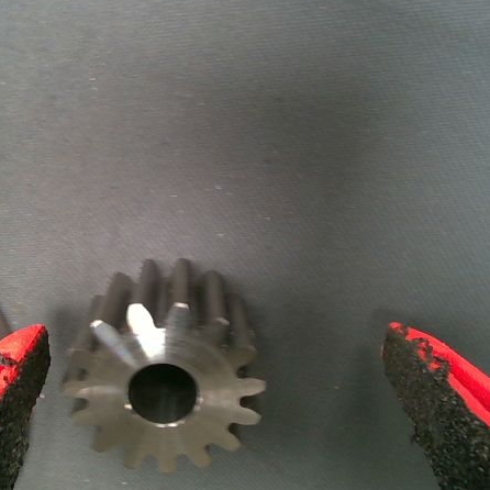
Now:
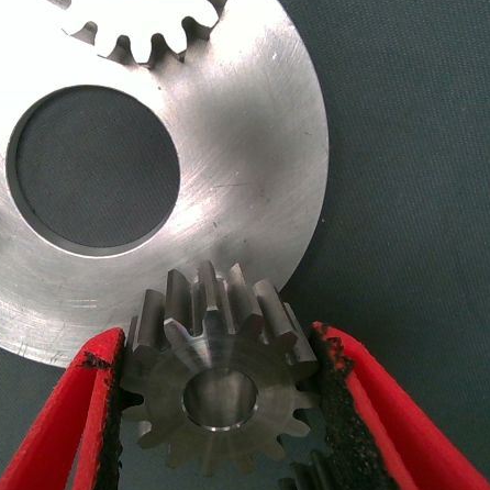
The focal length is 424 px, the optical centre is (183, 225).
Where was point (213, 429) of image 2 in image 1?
moved
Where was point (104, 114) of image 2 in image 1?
out of view
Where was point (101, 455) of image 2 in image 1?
on the gripper
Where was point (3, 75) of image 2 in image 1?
out of view
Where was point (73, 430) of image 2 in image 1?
on the gripper
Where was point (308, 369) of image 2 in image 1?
on the gripper
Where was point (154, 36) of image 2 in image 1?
out of view
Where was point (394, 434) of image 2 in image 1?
on the gripper
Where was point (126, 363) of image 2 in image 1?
on the gripper
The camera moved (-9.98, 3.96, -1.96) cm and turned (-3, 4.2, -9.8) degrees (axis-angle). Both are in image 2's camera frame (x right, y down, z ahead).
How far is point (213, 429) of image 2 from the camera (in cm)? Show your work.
In image 1: it moved, so can't triangulate
Estimated depth: about 8.7 cm
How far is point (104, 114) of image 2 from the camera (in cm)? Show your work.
In image 1: out of view, so can't triangulate
Estimated depth: about 12.2 cm
